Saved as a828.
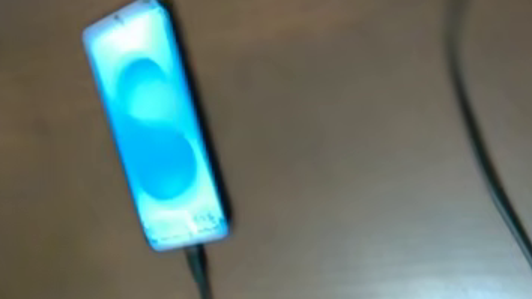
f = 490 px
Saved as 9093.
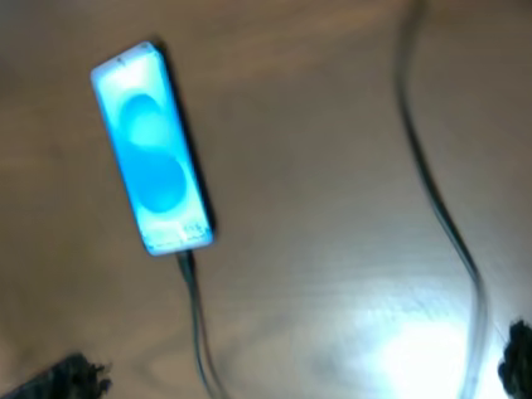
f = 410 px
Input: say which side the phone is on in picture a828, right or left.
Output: Left
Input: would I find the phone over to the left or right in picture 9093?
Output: Left
